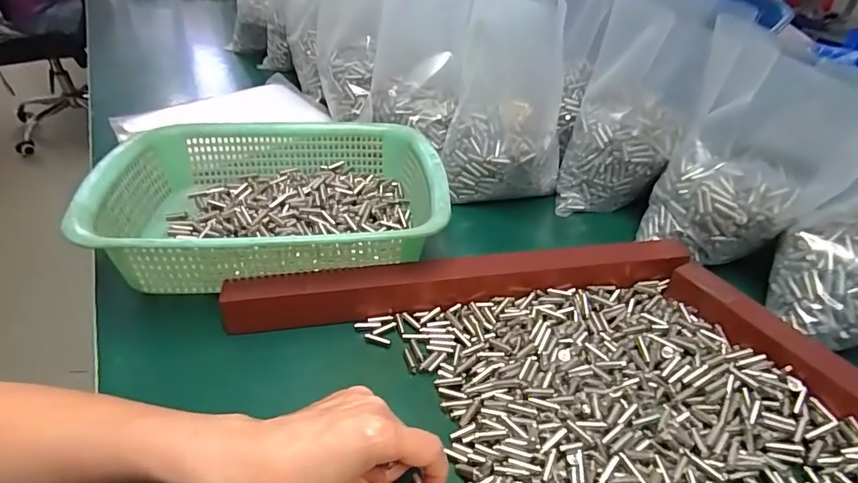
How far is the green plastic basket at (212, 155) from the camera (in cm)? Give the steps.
Edge pixels: (62, 218), (449, 198)
Real span ≈ 37.4 cm
Span in pixels = √((449 - 62)² + (218 - 198)²) = 388 px
Focal length ≈ 480 px
Distance from the camera = focal length · real span / span in pixels = 480 · 37.4 / 388 = 46.3 cm
